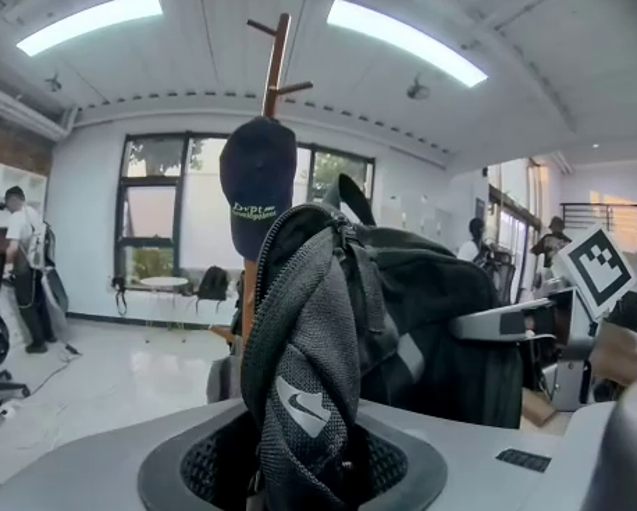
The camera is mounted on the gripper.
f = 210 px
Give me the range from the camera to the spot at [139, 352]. 1.39 metres.
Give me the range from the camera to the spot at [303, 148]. 2.84 metres.
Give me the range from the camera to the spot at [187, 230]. 2.38 metres.
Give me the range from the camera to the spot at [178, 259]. 2.32 metres.
